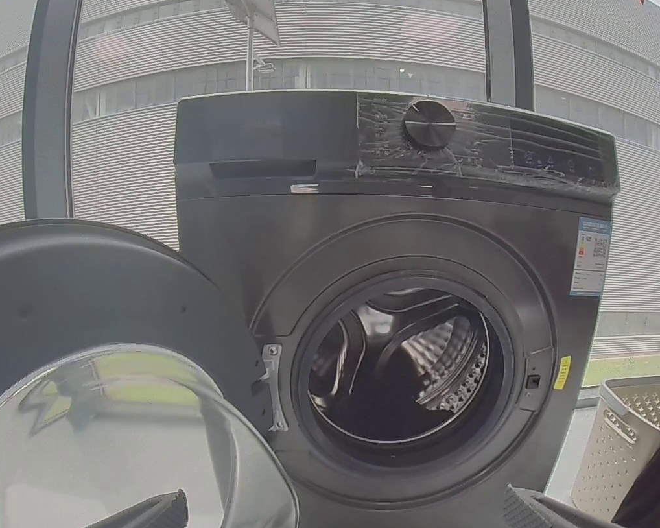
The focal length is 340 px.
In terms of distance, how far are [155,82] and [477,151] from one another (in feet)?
3.509

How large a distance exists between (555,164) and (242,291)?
16.90 inches

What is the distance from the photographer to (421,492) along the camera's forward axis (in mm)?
455

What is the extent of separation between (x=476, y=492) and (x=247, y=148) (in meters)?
0.617

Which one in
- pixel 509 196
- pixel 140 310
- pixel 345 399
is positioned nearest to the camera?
pixel 140 310

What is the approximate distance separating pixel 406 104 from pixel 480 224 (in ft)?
0.552

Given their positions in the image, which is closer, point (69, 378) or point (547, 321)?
point (69, 378)

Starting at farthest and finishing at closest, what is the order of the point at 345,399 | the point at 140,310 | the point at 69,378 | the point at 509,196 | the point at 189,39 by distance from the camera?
the point at 189,39 → the point at 345,399 → the point at 509,196 → the point at 140,310 → the point at 69,378

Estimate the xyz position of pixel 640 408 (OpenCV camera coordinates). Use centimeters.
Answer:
(85.0, 35.2, 64.6)

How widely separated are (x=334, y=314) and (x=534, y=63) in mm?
1166

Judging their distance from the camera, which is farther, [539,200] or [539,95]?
[539,95]

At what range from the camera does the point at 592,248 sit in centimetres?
40.6

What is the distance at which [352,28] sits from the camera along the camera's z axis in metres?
0.980

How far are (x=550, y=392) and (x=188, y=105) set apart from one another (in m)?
0.640

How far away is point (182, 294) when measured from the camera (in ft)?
0.882

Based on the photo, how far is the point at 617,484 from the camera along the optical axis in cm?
49.0

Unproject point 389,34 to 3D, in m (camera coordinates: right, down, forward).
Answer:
(0.181, -0.740, 0.984)

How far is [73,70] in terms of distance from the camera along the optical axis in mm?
967

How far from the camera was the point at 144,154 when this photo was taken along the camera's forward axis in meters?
1.018

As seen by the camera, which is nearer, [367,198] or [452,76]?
[367,198]

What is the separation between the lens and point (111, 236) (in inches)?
8.54

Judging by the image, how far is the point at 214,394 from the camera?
0.261 meters

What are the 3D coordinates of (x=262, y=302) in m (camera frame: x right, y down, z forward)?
(-0.083, 0.046, 0.410)
